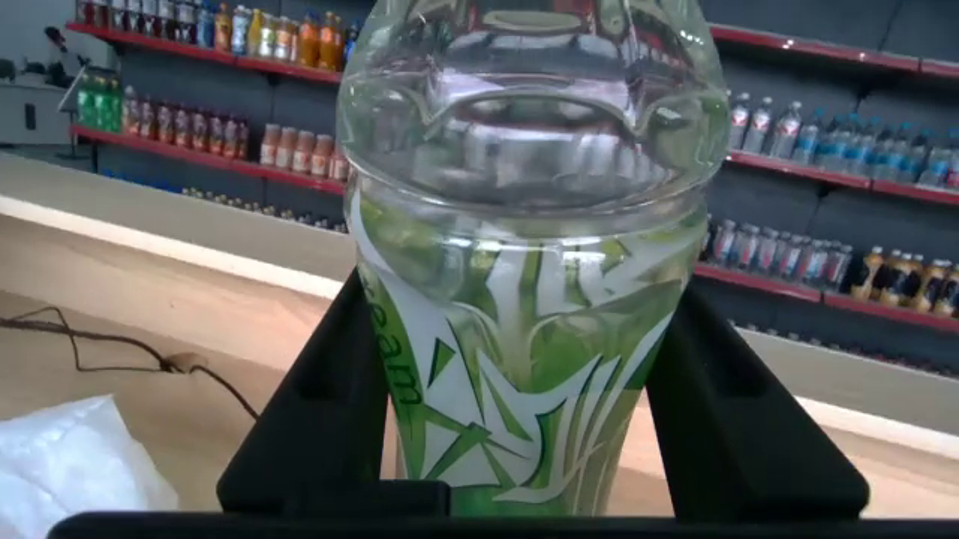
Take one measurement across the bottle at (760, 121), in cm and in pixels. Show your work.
Real span ≈ 21.4 cm
Opposite edges: (751, 151), (767, 98)
Apparent span = √((767 - 751)² + (151 - 98)²) = 55 px
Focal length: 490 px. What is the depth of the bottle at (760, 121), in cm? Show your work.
Distance from the camera = focal length · real span / apparent span = 490 · 21.4 / 55 = 190.7 cm
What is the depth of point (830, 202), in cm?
191.0
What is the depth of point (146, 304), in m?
0.574
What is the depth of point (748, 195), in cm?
195.1
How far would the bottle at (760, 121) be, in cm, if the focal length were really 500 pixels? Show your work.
Distance from the camera = focal length · real span / apparent span = 500 · 21.4 / 55 = 194.5 cm
